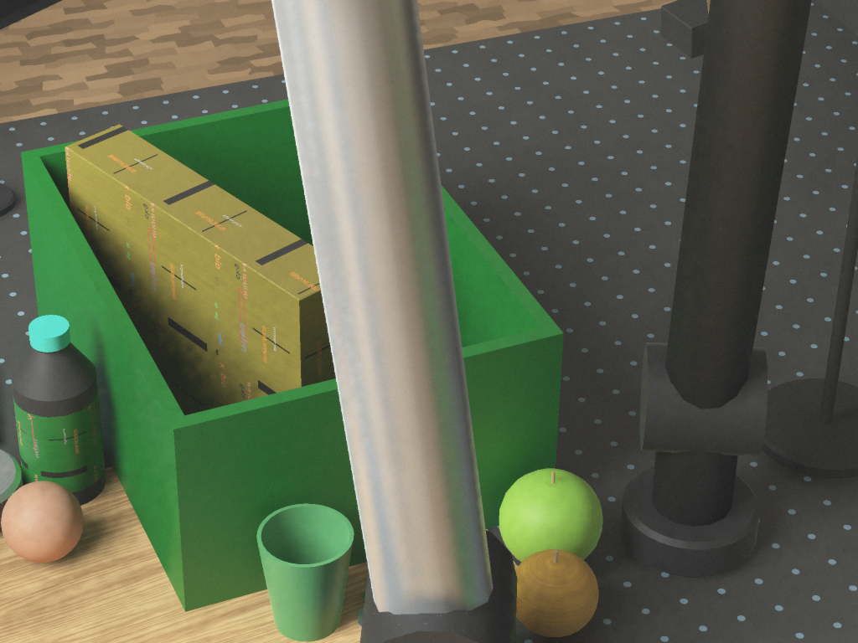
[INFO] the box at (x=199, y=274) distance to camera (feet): 6
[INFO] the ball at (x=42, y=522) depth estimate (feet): 5
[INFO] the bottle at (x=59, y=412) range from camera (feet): 6
